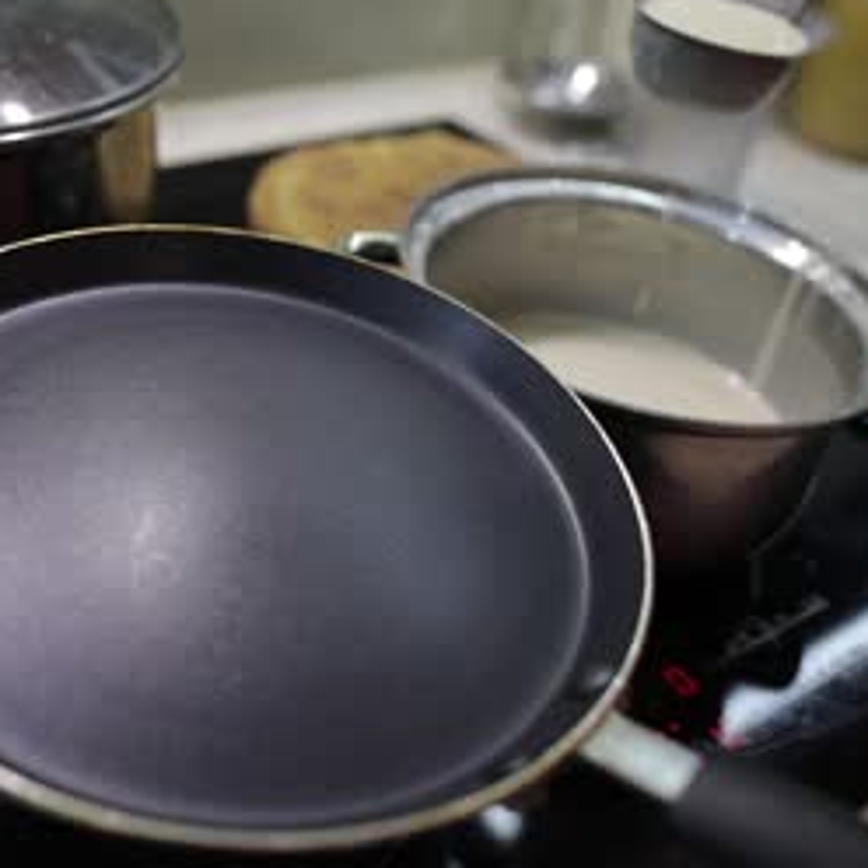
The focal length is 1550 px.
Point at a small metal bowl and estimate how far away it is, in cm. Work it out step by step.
Location: (705, 57)
Opposite edges: (631, 43), (806, 54)
Apparent size = sqrt((806 - 631)^2 + (54 - 43)^2) = 175 px
Actual size ≈ 7.3 cm
Depth = focal length * actual size / apparent size = 1550 * 7.3 / 175 = 64.7 cm
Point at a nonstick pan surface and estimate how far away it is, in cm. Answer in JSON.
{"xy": [215, 537], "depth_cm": 43.7}
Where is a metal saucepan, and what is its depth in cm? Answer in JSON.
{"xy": [701, 309], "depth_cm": 60.5}
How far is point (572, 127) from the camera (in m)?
0.812
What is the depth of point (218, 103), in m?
0.780
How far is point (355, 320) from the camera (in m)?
0.500
